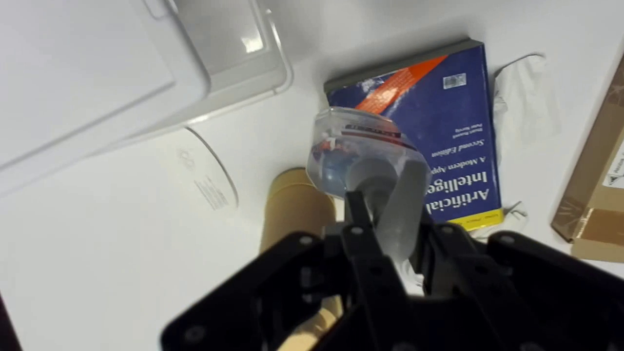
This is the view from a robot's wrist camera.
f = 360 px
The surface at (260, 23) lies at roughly 16.3 inches from the camera.
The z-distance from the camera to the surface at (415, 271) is 5.4 inches.
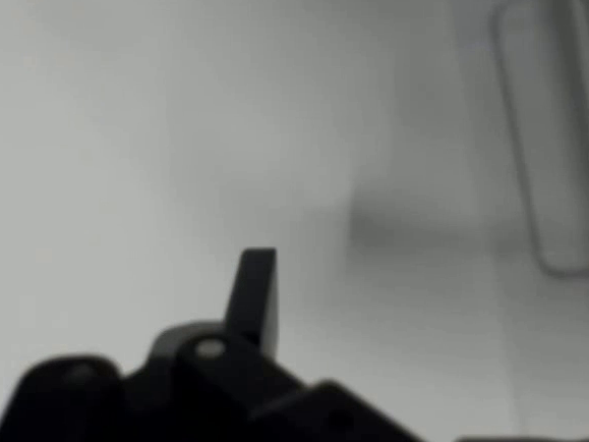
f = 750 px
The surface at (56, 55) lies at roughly 7.6 inches from the camera.
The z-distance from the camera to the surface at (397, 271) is 6.6 inches.
